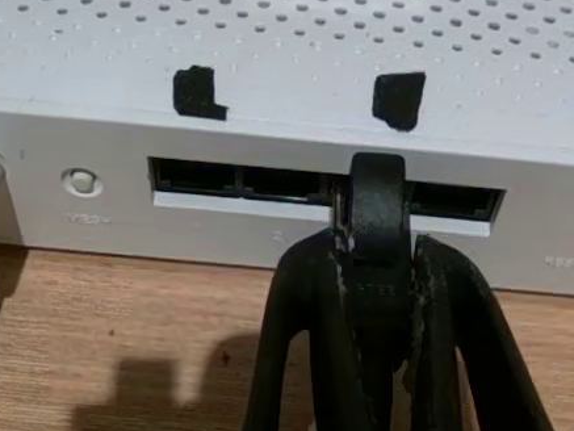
**Question:** Work out how far the point at (x=110, y=308) is from the point at (x=32, y=97). Use centimetres.
**Answer:** 4.6 cm

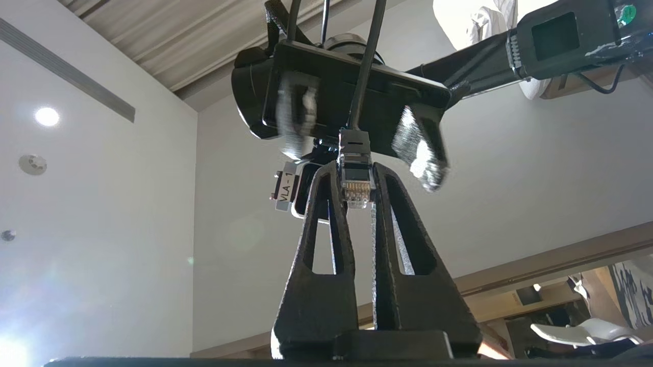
**Question:** Work out how far the point at (x=264, y=250) is from the plug at (x=355, y=185). Use centimetres.
**Answer:** 209.3 cm

